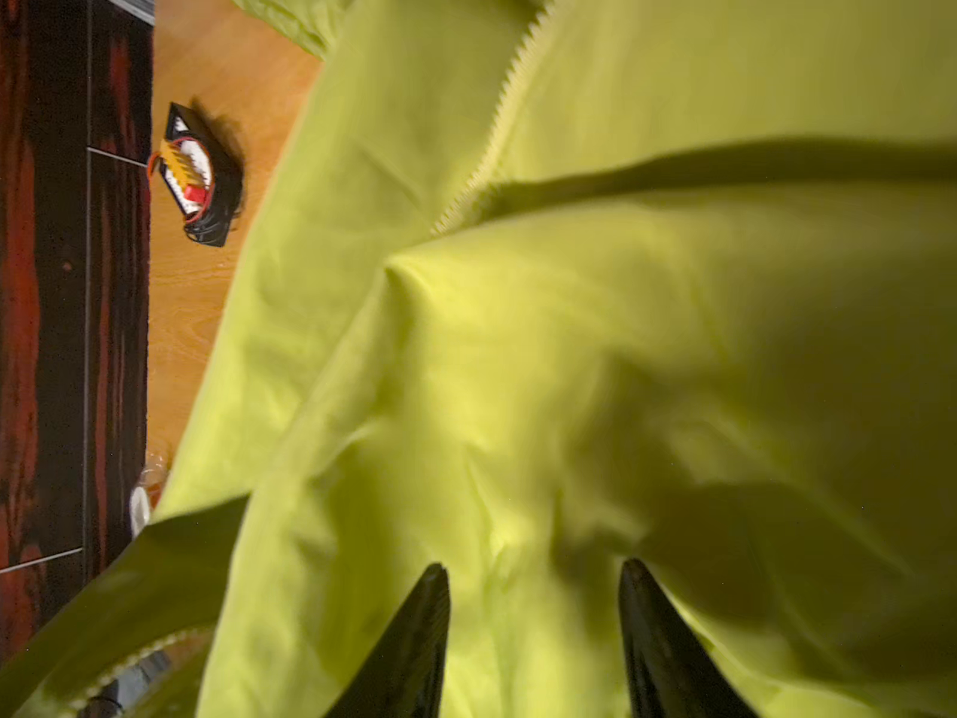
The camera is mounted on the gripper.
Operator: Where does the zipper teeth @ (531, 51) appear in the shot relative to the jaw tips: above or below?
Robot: In the shot, the zipper teeth @ (531, 51) is above the jaw tips.
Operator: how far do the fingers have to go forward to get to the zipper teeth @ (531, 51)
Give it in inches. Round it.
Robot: 3 inches along the approach axis.
